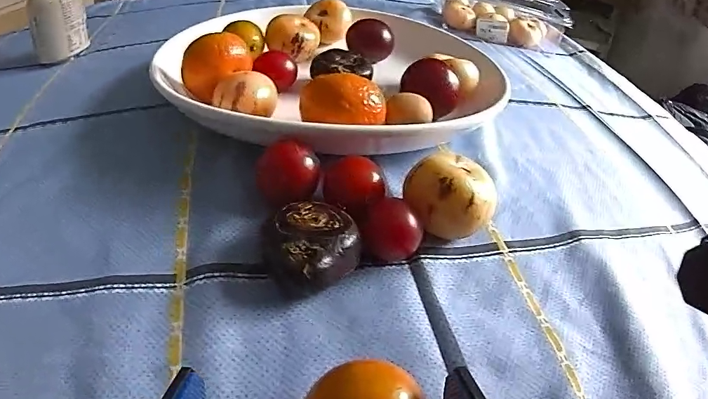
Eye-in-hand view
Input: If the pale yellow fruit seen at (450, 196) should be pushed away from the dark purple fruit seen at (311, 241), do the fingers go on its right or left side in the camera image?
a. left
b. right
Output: a
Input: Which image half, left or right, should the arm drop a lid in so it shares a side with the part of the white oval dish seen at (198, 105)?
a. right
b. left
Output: b
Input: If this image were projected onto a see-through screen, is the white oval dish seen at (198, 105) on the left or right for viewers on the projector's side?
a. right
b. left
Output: b
